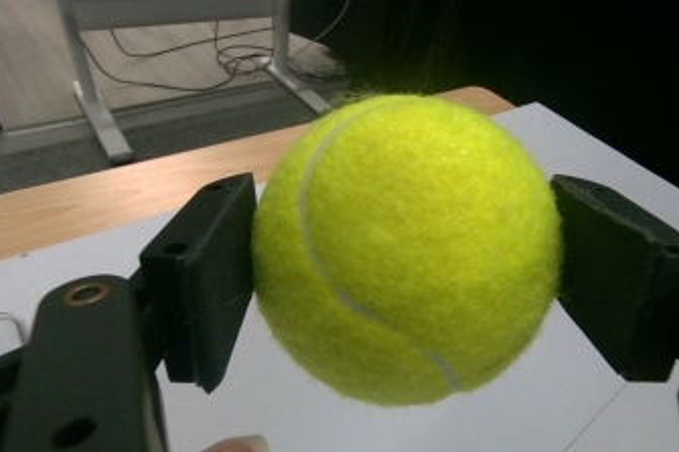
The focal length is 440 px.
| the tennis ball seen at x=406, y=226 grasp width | 2.7 inches |
